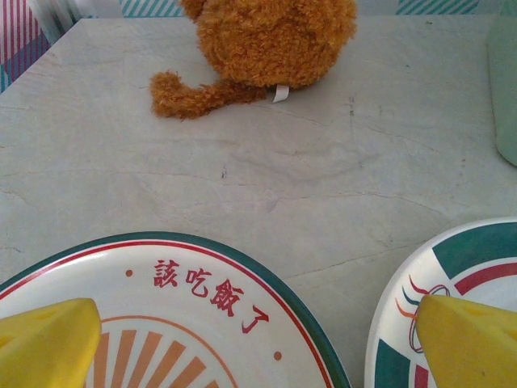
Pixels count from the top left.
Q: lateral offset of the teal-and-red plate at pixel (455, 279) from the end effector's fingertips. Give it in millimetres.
Close to 94 millimetres to the right.
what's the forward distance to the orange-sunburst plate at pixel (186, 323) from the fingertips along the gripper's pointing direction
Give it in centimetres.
3.9 centimetres from the fingertips.
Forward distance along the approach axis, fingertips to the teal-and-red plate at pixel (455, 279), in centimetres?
4.6 centimetres in the pointing direction.
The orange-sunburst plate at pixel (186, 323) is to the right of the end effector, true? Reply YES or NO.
NO
